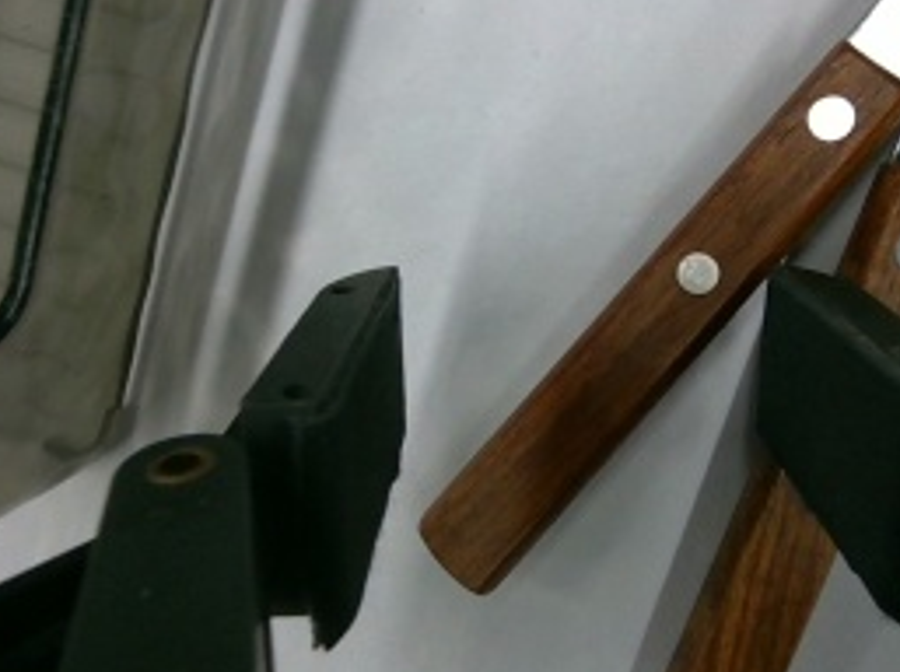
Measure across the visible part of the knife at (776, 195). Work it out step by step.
True size ≈ 1.3 cm
Edges: (737, 162), (811, 226)
Apparent size = sqrt((811 - 737)^2 + (226 - 162)^2) = 98 px
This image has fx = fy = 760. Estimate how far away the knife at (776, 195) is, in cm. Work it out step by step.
Depth = focal length * true size / apparent size = 760 * 1.3 / 98 = 10.1 cm
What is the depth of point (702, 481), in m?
0.122
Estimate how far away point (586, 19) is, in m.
0.115
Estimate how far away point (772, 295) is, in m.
0.107
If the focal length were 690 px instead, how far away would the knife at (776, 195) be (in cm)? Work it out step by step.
Depth = focal length * true size / apparent size = 690 * 1.3 / 98 = 9.2 cm
